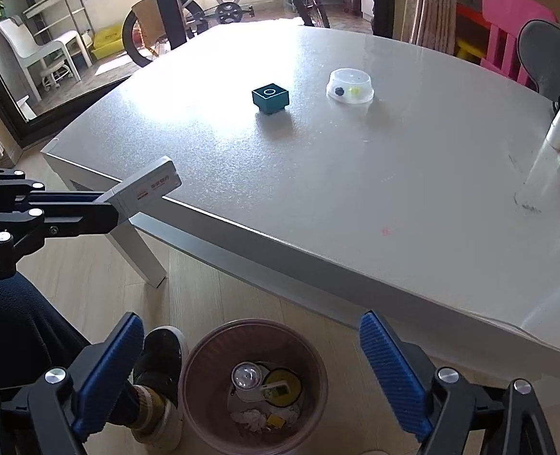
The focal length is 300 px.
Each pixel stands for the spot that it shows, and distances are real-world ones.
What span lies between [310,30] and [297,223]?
1.686 feet

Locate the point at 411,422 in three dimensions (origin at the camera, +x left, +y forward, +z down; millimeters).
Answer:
(-41, 68, 57)

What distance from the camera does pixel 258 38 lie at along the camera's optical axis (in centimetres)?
51.4

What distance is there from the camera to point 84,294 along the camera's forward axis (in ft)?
2.283

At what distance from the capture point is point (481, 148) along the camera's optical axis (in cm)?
27.5

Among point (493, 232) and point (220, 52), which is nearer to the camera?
point (493, 232)

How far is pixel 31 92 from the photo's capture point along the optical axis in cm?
164.7

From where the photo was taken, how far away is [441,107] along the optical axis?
326 millimetres

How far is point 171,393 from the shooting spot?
0.483m

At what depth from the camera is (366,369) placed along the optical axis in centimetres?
55.6

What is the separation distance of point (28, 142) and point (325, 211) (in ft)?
6.339

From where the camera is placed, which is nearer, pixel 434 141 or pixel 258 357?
pixel 434 141

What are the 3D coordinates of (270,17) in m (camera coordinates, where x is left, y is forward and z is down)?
(0.029, 2.114, -1.838)

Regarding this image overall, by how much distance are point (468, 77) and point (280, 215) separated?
0.450 metres

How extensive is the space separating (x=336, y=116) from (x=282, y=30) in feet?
1.247

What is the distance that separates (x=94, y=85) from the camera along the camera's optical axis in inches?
64.76

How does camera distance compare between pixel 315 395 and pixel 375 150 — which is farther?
pixel 315 395

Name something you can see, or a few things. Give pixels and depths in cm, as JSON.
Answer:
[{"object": "pink trash bin", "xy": [202, 362], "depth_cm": 42.0}, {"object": "yellow round lid", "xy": [289, 390], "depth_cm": 50.8}]
